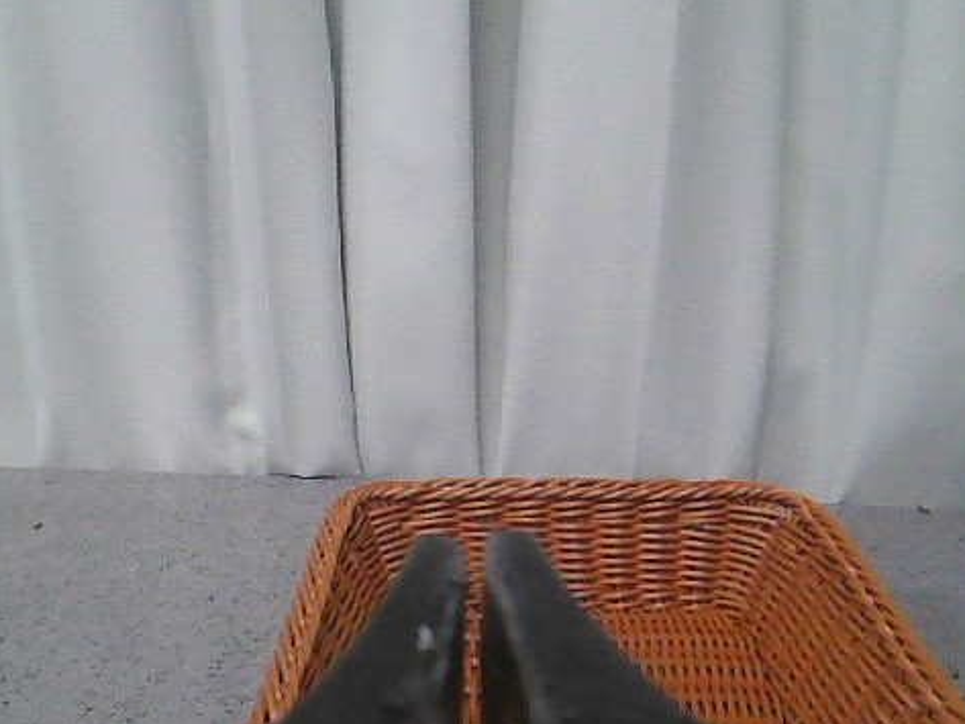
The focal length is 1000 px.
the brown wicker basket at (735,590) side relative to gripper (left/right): right
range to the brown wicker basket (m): 0.504
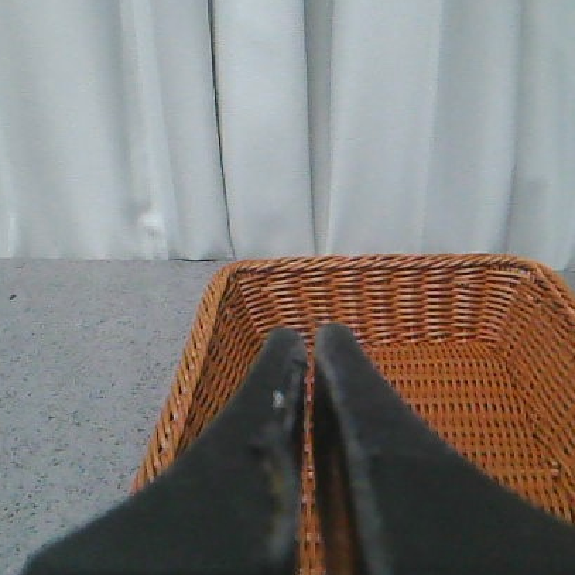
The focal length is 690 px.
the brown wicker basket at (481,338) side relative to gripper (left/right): right
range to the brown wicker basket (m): 0.508
